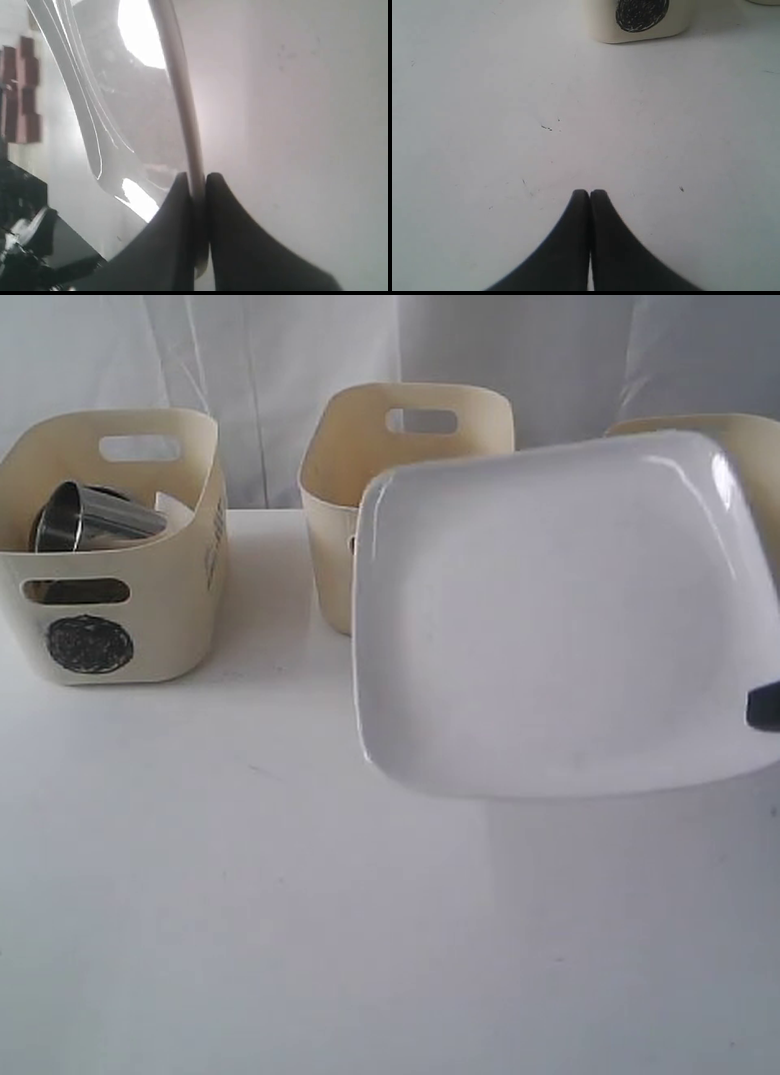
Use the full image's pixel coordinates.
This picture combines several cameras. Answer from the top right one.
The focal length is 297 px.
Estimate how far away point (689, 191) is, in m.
0.262
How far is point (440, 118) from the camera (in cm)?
33.9
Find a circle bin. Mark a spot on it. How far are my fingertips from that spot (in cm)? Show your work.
Where the fingertips would meet: pixel (588, 211), depth ≈ 12.0 cm
Circle bin: pixel (637, 18), depth ≈ 33.5 cm
Forward = object depth - fingertip depth = 33.5 - 12.0 = 21.5 cm
Right of the fingertips ≈ 5.7 cm
Down from the fingertips ≈ -15.9 cm
Distance = sqrt(forward^2 + right^2 + down^2) = sqrt(21.5^2 + 5.7^2 + (-15.9)^2) = 27.3 cm
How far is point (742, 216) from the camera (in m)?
0.246
